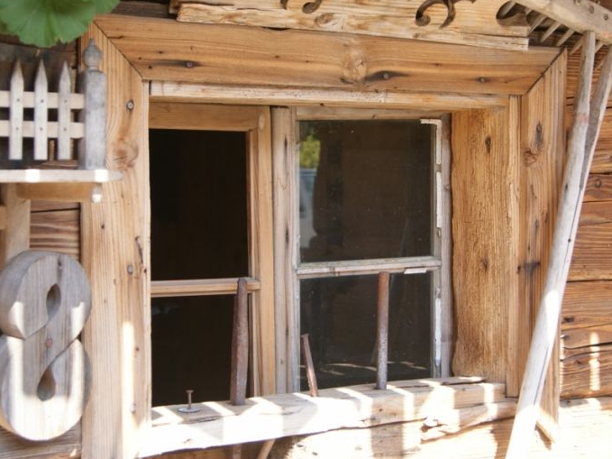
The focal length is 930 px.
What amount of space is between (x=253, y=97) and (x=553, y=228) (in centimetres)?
94

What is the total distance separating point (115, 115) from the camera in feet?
7.23

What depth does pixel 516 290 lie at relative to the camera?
269 centimetres

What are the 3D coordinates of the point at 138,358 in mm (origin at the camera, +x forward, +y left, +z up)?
(2264, 406, -312)

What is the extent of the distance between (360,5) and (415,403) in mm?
1115

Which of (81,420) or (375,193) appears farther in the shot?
(375,193)

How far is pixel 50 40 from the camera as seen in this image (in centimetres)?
180

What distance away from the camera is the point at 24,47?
1.95m

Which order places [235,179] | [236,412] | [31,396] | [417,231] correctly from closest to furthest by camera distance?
[31,396]
[236,412]
[417,231]
[235,179]

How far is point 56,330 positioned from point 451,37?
4.14 ft

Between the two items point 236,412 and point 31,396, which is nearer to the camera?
point 31,396

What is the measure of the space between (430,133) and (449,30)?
19.7 inches

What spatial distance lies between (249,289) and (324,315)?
0.26 metres

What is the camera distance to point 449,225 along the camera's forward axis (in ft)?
9.51

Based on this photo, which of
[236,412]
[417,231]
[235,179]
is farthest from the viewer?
[235,179]

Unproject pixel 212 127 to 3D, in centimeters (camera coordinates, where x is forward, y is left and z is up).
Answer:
(263, 26, 29)

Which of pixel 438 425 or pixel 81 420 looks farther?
pixel 438 425

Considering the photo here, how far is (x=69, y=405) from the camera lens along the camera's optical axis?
6.88 feet

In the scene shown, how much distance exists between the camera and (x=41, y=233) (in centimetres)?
217

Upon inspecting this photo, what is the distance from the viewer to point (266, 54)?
2331mm

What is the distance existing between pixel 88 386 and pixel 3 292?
0.29 m

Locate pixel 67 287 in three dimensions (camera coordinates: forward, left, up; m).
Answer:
(2.06, 0.53, -0.13)

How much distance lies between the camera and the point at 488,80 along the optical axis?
2.59 metres
